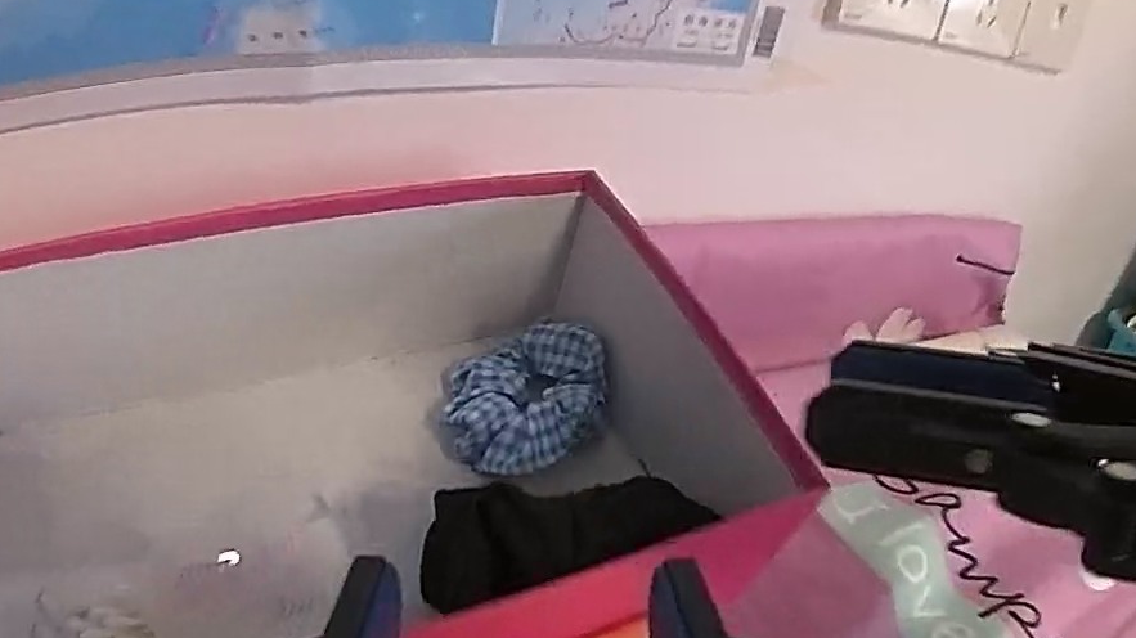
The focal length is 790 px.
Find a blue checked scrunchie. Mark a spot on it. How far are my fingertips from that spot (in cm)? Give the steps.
Where the fingertips would meet: at (520, 590), depth ≈ 13.1 cm
Blue checked scrunchie: at (529, 399), depth ≈ 33.1 cm
Forward = object depth − fingertip depth = 33.1 − 13.1 = 20.0 cm
Right of the fingertips ≈ 0.3 cm
Down from the fingertips ≈ -2.8 cm
Total distance = √(forward² + right² + down²) = √(20.0² + 0.3² + (-2.8)²) = 20.2 cm
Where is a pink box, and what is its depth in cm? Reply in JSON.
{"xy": [349, 476], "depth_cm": 31.4}
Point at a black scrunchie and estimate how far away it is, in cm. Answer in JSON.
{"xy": [542, 540], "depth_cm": 22.5}
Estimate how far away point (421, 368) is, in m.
0.362
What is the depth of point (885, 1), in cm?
35.0
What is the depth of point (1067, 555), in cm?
34.0
